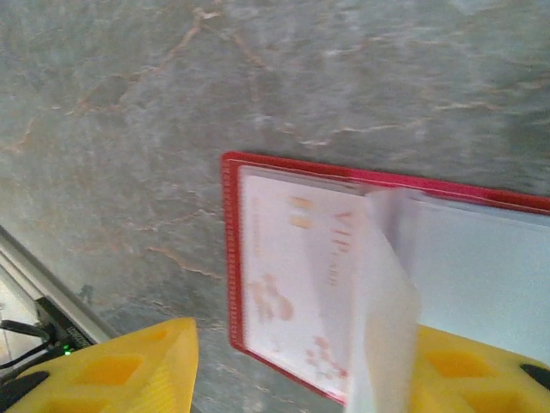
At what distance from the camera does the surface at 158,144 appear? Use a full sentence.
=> The image puts the surface at 158,144 at a depth of 183 mm.
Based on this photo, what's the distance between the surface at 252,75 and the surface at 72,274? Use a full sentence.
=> The surface at 252,75 and the surface at 72,274 are 283 mm apart.
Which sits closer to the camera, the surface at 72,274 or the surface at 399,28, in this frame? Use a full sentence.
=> Between the surface at 72,274 and the surface at 399,28, the one that comes first in depth is the surface at 399,28.
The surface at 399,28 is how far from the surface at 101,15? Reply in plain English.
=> Straight-line distance, the surface at 101,15 to the surface at 399,28: 166 mm.
